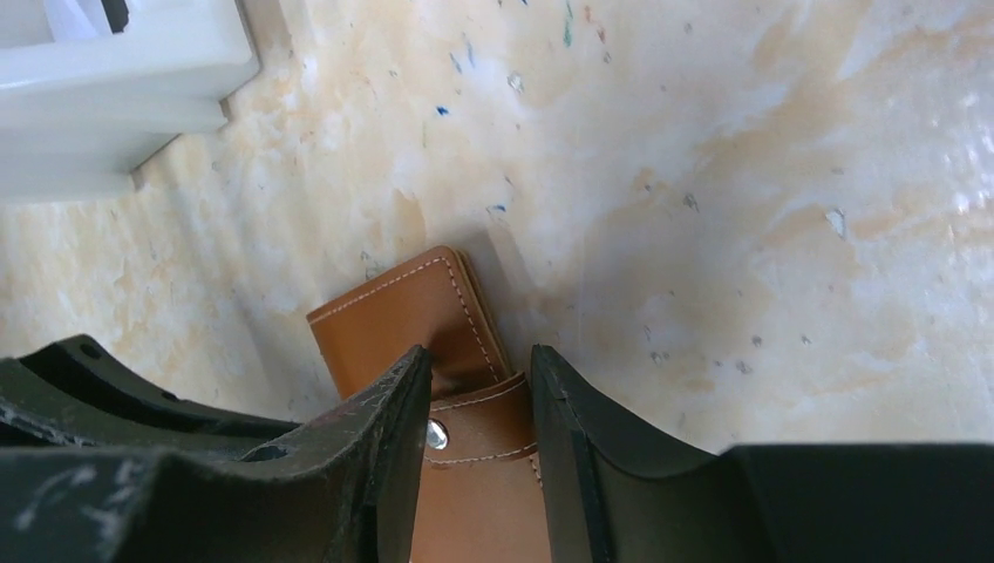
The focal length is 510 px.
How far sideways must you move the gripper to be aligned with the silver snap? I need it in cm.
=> left by 1.3cm
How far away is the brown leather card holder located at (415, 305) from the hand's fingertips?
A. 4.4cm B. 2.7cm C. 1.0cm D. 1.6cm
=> B
